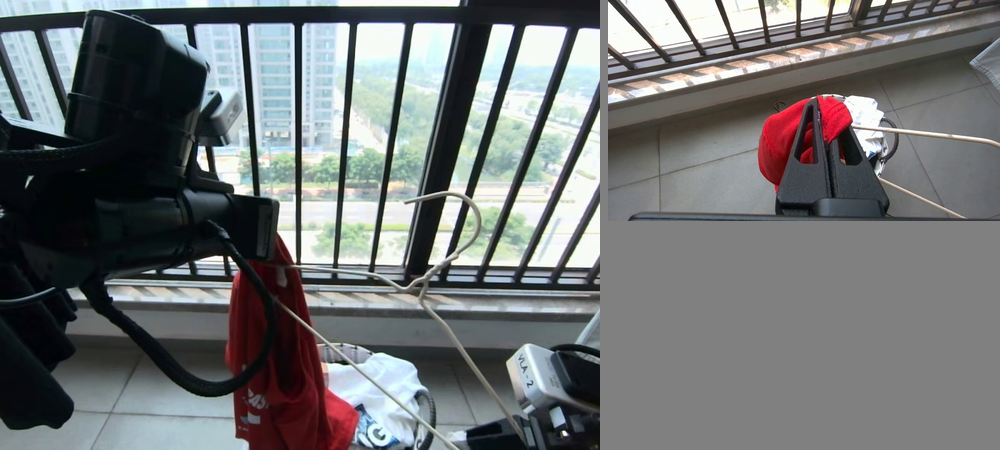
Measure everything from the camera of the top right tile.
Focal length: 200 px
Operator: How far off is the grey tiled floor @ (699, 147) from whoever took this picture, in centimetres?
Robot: about 92.4 cm
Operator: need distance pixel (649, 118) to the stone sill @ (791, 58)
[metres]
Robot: about 0.712 m
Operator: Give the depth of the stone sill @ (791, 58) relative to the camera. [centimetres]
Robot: about 91.0 cm
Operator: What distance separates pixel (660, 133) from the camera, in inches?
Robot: about 37.6 in
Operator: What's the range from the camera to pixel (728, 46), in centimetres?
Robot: about 81.3 cm
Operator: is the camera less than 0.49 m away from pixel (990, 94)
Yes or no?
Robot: no
